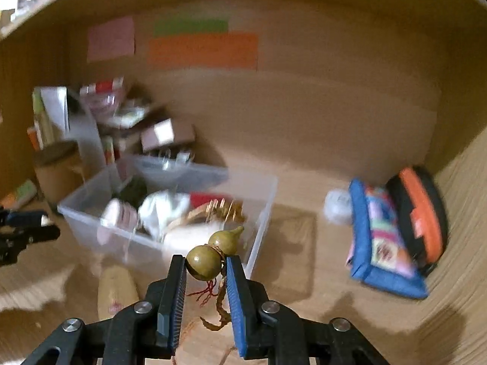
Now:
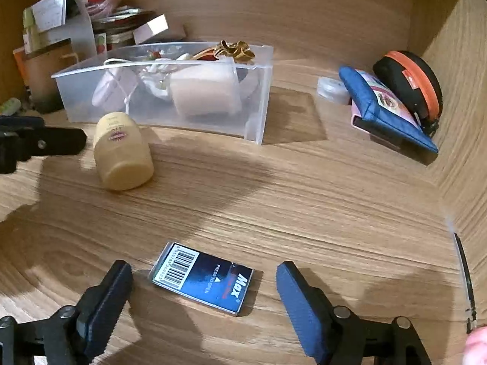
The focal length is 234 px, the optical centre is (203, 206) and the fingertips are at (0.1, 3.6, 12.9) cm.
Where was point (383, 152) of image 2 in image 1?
[370, 299]
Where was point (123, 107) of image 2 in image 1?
[123, 254]
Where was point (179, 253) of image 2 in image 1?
out of view
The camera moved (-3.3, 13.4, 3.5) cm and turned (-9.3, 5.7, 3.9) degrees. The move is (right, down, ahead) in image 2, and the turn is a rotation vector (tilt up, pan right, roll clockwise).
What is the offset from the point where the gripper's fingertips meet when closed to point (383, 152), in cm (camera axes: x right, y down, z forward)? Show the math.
Same point in image 1: (370, 299)
Lens distortion: too large to triangulate
Depth by eye ≈ 22.4 cm
Right of the camera ≈ 22.7 cm
Down from the camera ≈ -6.8 cm
Offset = (right, down, depth) - fingertips = (22.7, -6.8, 22.4) - (0.1, 3.6, 12.9) = (22.6, -10.4, 9.5) cm
Between the fingers? no
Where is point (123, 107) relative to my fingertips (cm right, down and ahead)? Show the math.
Same point in image 1: (123, 254)
Lens distortion: too large to triangulate
Depth by eye ≈ 23.3 cm
Right of the camera ≈ -8.9 cm
Down from the camera ≈ -11.0 cm
Offset = (right, down, depth) - fingertips = (-8.9, -11.0, 23.3) - (0.1, 3.6, 12.9) = (-9.0, -14.6, 10.4) cm
Between the fingers? no
